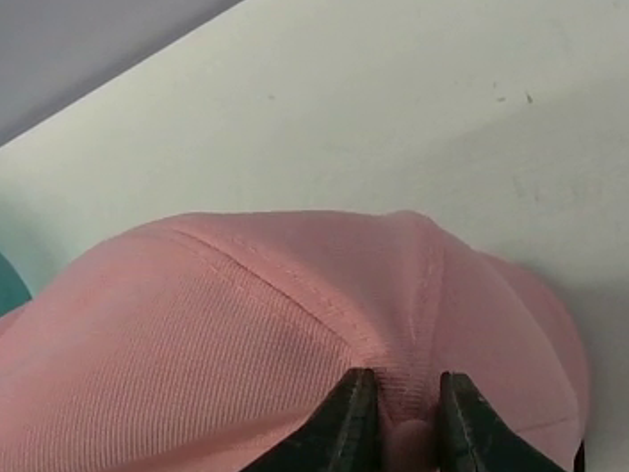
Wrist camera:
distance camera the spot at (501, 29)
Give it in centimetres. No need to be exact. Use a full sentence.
Seen from the camera, the spot at (501, 29) lies at a depth of 42 centimetres.

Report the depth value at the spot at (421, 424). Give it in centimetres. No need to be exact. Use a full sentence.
The spot at (421, 424) has a depth from the camera of 14 centimetres.

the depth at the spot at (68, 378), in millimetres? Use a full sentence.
Along the camera's viewing axis, the spot at (68, 378) is 169 millimetres out.

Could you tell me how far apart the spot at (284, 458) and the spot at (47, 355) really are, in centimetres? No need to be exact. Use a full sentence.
The spot at (47, 355) lies at a distance from the spot at (284, 458) of about 10 centimetres.

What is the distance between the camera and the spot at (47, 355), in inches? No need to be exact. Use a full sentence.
The spot at (47, 355) has a depth from the camera of 7 inches.

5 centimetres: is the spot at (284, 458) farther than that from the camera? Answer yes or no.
yes

